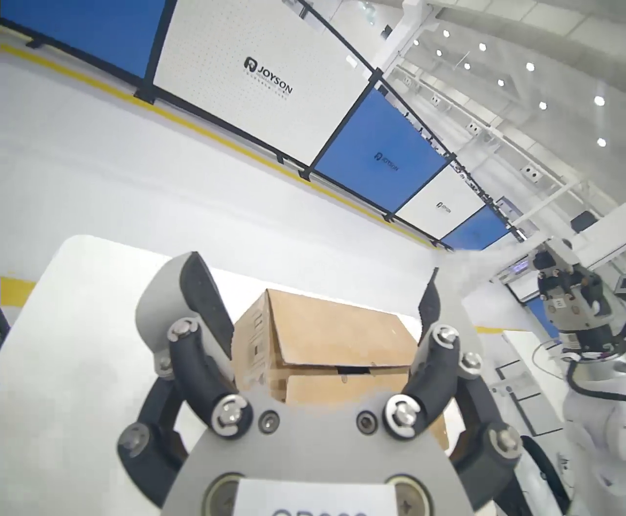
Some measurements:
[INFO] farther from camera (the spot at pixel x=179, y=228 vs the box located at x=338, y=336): The spot at pixel x=179, y=228.
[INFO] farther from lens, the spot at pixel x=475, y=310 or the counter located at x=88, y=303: The spot at pixel x=475, y=310.
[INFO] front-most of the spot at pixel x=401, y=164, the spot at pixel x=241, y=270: The spot at pixel x=241, y=270.
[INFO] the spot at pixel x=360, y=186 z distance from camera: 276.5 cm.
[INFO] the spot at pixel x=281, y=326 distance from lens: 28.7 cm.
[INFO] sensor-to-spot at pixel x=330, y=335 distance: 32.8 cm.
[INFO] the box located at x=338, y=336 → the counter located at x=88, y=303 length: 36.8 cm.
